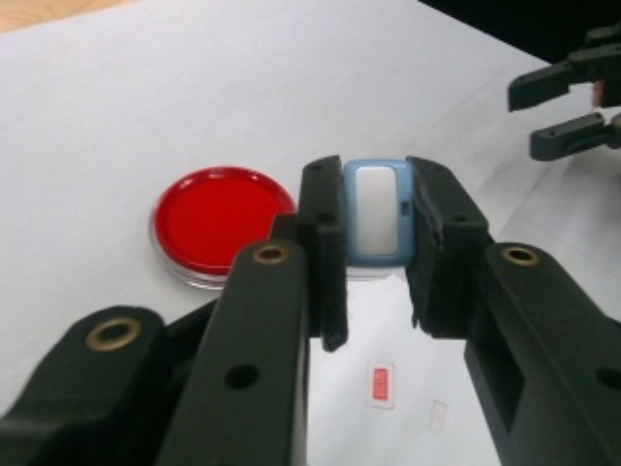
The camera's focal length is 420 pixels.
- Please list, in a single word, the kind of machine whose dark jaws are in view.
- Robot
- From where the camera sits, does the small blue-rimmed case at column 377, row 210 lie nearer than the surface at column 392, row 32?
- yep
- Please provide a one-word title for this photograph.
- Grasping
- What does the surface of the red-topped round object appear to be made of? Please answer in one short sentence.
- It appears to be made of smooth, glossy plastic.
- What's the 3D distance the small blue-rimmed case at column 377, row 210 to the surface at column 369, row 352?
- 0.126 m
